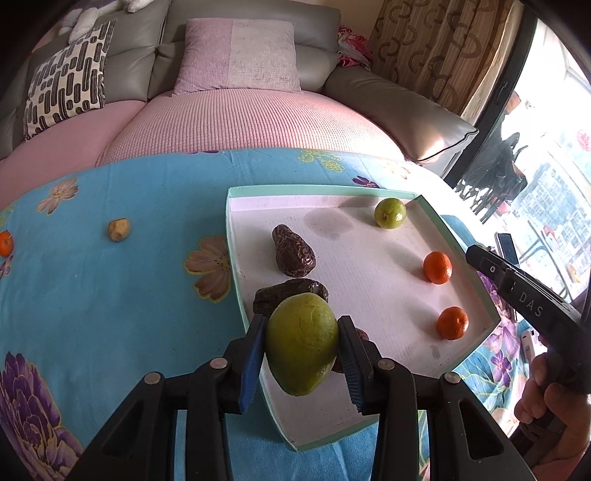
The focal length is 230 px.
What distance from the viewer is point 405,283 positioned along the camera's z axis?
0.765ft

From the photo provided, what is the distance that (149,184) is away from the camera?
23.0 centimetres

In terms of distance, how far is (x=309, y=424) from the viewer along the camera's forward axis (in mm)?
134

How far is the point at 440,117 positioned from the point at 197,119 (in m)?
0.653

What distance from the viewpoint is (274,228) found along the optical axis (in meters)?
0.213

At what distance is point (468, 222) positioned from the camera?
1.246 ft

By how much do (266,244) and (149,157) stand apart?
242 millimetres

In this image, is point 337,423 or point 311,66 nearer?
point 337,423

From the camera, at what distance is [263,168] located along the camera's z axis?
0.295m

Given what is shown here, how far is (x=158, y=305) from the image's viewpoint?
159mm

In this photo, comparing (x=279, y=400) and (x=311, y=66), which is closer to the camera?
(x=279, y=400)

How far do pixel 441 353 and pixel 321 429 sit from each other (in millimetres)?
149

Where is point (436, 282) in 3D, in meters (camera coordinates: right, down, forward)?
(0.162, 0.025, 0.233)

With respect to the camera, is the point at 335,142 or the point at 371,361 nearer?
the point at 371,361

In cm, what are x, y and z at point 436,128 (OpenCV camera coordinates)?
(39.1, -38.0, 48.1)

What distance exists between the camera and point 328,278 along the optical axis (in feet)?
0.700

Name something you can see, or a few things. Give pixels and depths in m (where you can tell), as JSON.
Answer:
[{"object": "small green fruit", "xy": [390, 212], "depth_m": 0.253}, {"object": "white tray", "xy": [255, 199], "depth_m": 0.233}, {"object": "large green mango", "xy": [301, 342], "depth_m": 0.097}, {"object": "small tan fruit", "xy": [119, 229], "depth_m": 0.171}, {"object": "small orange", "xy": [5, 244]}]
